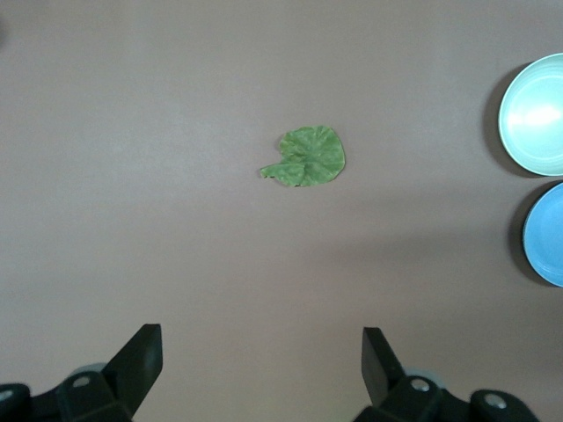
Not the pixel distance, the real one: how far is the spot at pixel (505, 242) from the spot at pixel (81, 308)?

79.5 centimeters

How far away from the viewer does the spot at pixel (508, 374) sit?

63.6 centimeters

Does the spot at pixel (98, 230) fall at a range of less than 88 centimeters from the camera? Yes or no?

Yes

How much is the distance from the spot at pixel (508, 374) to the spot at pixel (204, 363)?

57.4 centimeters

